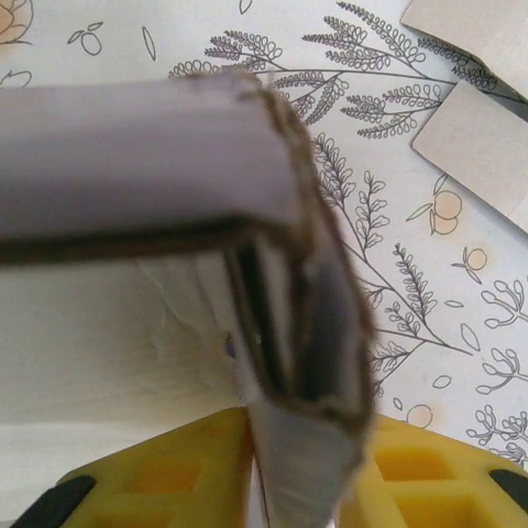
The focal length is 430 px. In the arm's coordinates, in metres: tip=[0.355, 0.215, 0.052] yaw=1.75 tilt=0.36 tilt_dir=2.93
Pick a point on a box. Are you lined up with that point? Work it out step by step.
Box: at (97, 144)
Spot straight below the gripper: (272, 368)
Error right in the picture ≈ -0.041 m
Error up in the picture ≈ 0.062 m
Picture right, in the arm's axes = (cos(yaw), sin(yaw)) = (cos(1.75), sin(1.75)) = (-0.178, 0.984)
Picture up, in the arm's axes = (-sin(yaw), cos(yaw)) = (-0.984, -0.178)
Move = error right × picture right + error up × picture up = -0.041 × (-0.178, 0.984) + 0.062 × (-0.984, -0.178) = (-0.054, -0.051) m
New position = tip + move = (0.355, 0.215) + (-0.054, -0.051) = (0.301, 0.164) m
Distance to move = √((-0.054)² + (-0.051)²) = 0.074 m
Lined up (within 0.02 m)? 0.074 ≥ 0.02, so no
